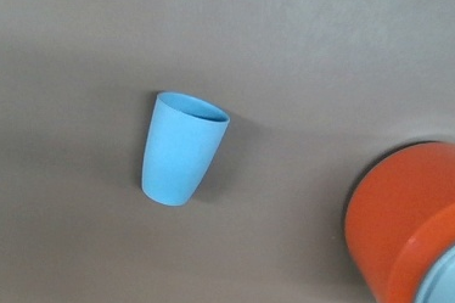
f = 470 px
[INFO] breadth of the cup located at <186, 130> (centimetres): 6.8
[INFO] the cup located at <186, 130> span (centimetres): 12.0
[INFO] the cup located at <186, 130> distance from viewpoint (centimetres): 45.4
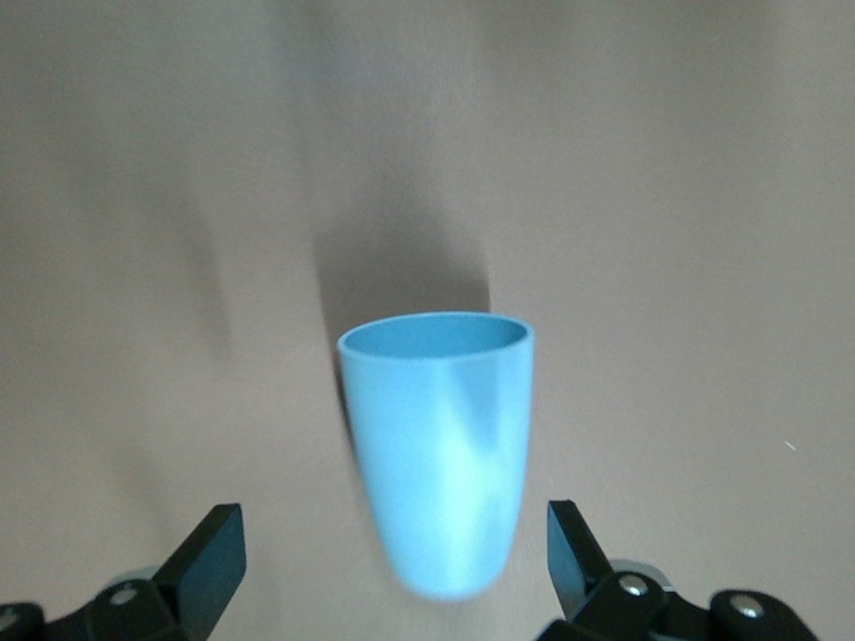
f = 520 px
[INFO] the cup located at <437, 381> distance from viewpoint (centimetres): 17.9
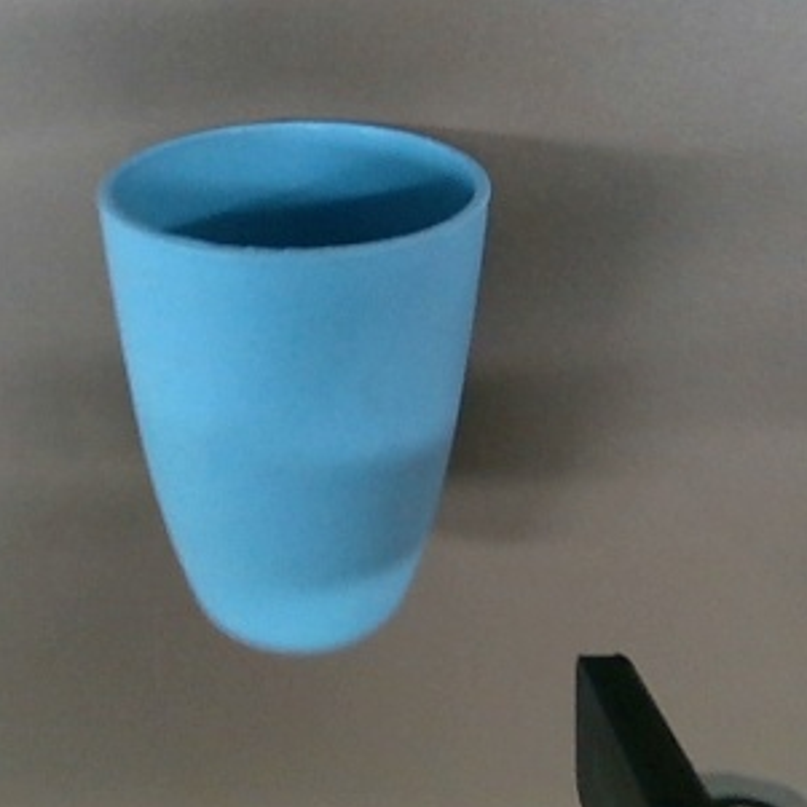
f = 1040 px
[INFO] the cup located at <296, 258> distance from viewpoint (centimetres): 18.3
